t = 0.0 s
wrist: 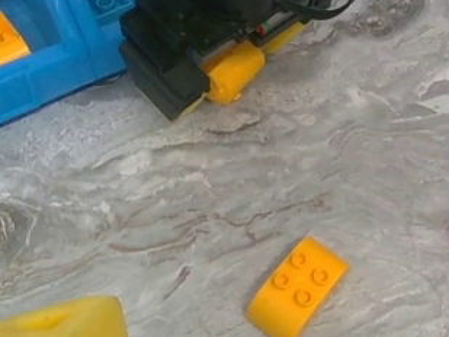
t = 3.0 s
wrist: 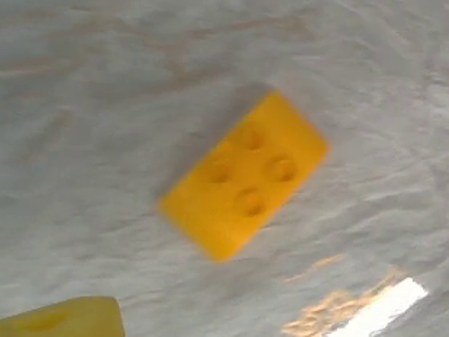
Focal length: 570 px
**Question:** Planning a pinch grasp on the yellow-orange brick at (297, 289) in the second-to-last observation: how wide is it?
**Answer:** Just about 3.2 centimeters.

